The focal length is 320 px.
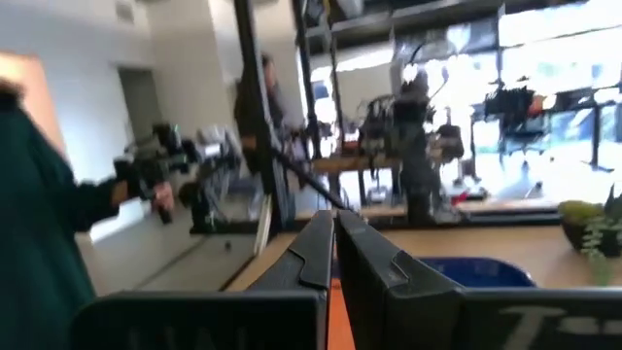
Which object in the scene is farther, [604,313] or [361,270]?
[361,270]

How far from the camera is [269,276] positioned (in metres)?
0.063

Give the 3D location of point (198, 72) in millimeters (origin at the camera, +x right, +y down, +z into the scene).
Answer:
(-1422, -1320, 4054)

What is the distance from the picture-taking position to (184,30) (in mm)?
4039

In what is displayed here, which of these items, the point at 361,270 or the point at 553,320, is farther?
the point at 361,270

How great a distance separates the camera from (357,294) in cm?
8.0

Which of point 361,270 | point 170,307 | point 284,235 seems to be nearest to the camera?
point 170,307

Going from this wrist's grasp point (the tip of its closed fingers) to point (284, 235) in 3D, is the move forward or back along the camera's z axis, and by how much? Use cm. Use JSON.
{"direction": "forward", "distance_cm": 77.5}

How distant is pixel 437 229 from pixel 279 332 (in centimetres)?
78.2

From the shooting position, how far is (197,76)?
4058mm

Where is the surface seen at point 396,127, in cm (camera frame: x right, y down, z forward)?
(16.8, -9.3, 61.9)

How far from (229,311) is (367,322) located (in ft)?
0.159

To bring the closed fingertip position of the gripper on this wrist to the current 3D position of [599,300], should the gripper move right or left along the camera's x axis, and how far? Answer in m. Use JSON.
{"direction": "right", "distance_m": 0.023}

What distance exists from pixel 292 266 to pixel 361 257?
1.8cm

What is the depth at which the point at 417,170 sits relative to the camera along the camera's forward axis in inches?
23.60

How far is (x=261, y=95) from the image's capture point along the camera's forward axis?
0.820 metres

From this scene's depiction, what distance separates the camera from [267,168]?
845 millimetres

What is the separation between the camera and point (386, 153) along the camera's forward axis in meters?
0.616

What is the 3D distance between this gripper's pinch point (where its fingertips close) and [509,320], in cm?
7.4

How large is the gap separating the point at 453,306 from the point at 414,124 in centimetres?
60.8

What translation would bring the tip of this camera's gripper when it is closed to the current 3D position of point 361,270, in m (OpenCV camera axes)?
(0.002, 0.004, -0.033)

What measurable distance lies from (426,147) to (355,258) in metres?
0.556

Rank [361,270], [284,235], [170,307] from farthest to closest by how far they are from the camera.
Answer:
[284,235]
[361,270]
[170,307]

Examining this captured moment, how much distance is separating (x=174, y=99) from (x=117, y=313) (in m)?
4.538

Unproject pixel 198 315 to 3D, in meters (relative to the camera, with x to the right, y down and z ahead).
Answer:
(-0.012, 0.015, 0.034)

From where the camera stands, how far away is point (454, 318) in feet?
0.130
